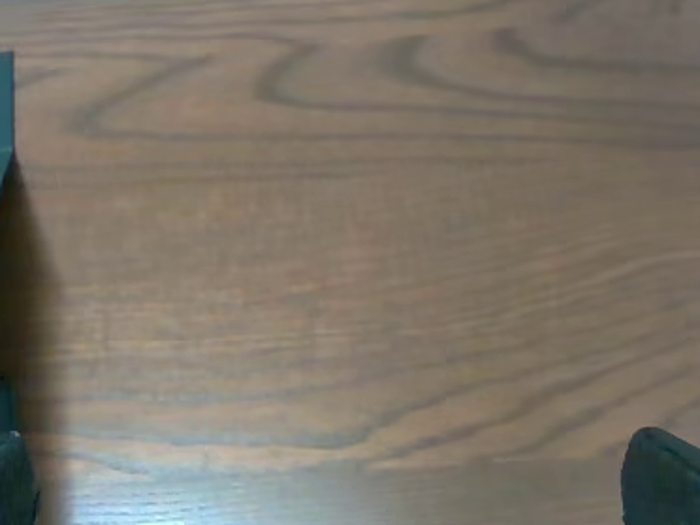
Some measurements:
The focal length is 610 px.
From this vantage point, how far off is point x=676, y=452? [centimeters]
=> I'd say 8.5 centimeters.
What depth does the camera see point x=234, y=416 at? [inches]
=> Close to 15.4 inches.
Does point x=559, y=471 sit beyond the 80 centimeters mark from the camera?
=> no
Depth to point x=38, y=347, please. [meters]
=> 0.403 meters or so.
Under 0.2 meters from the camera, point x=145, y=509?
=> no
